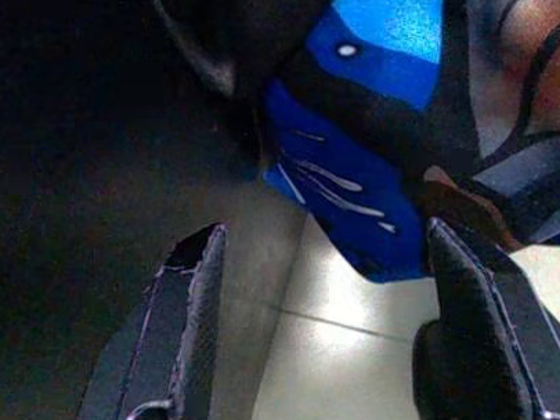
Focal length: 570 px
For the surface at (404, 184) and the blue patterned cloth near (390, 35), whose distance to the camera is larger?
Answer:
The surface at (404, 184).
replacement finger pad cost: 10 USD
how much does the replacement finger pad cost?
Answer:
10 USD
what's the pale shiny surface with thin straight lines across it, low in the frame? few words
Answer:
a tiled floor
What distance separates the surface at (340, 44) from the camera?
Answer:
About 16.5 cm.
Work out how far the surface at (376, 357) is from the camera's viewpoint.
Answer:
About 64.6 cm.
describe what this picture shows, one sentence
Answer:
A close-up wrist view of two dark gripper fingers near a blue, black and grey patterned item, with a shiny tiled floor below and a dark area on the left.
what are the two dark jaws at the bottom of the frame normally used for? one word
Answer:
gripping
